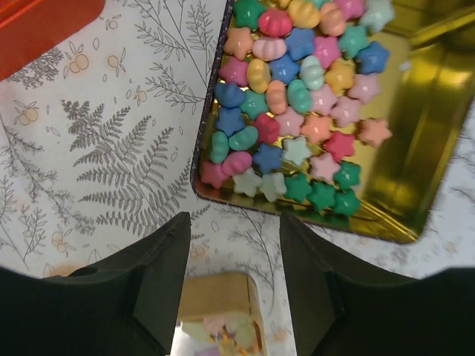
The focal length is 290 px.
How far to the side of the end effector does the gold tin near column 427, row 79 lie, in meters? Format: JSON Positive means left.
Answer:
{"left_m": -0.153}
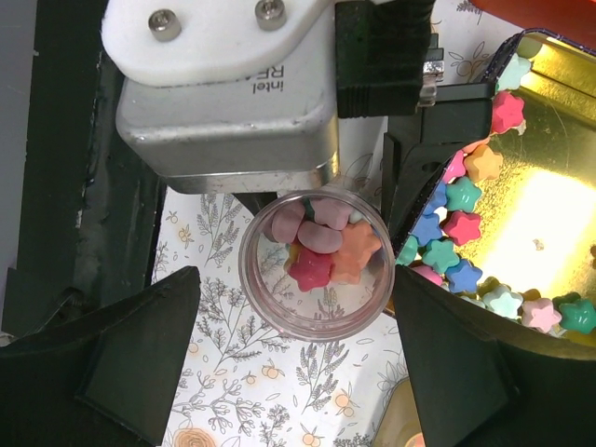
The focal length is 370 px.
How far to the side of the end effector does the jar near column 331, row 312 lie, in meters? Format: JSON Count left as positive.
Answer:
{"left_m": -0.018}
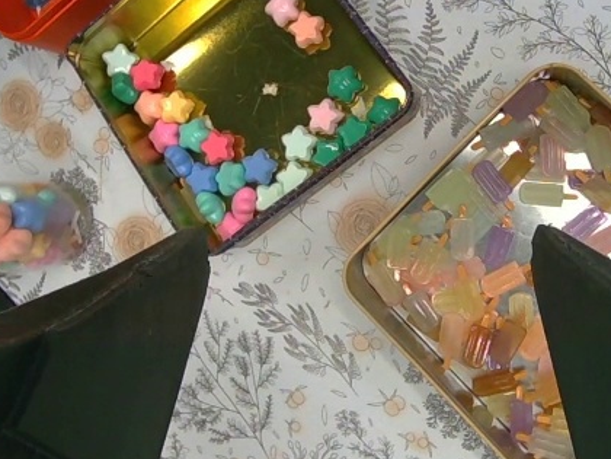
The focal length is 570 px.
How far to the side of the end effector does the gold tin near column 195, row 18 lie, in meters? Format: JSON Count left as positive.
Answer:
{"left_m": 0.129}
